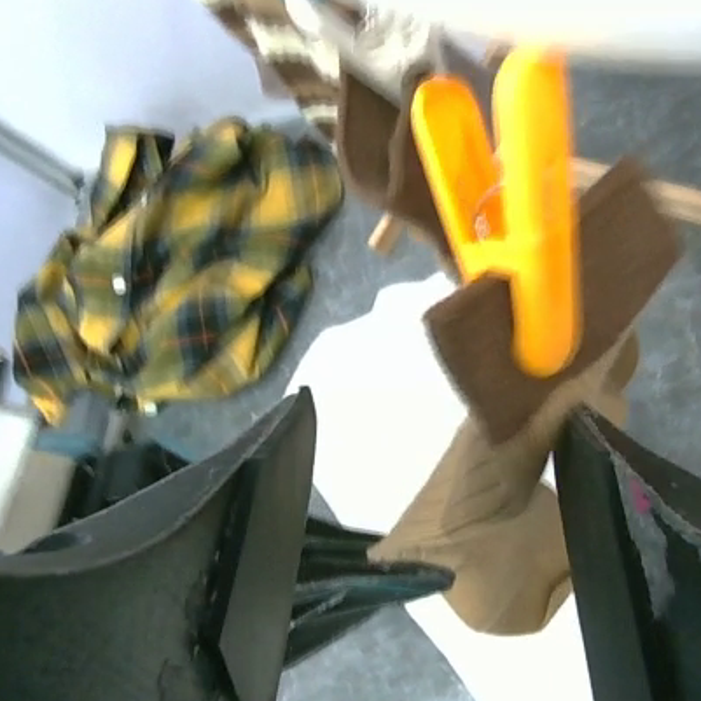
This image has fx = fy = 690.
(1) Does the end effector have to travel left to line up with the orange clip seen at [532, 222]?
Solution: nope
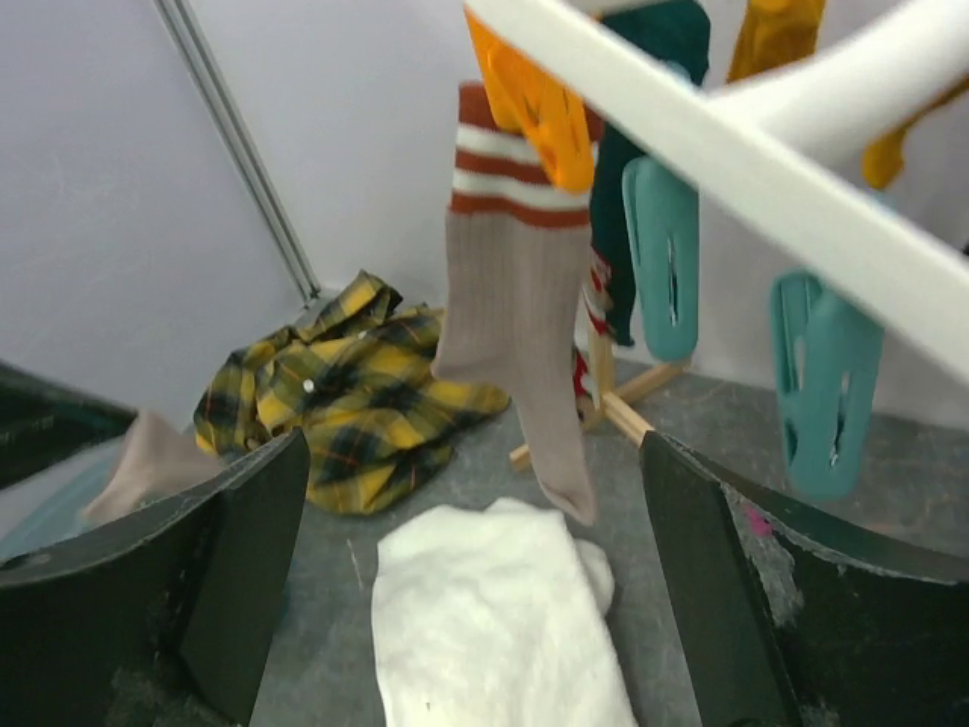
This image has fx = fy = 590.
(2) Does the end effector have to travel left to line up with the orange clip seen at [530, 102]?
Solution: nope
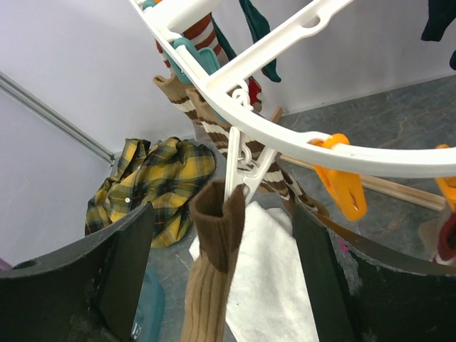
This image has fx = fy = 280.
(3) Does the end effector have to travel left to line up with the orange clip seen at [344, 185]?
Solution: nope
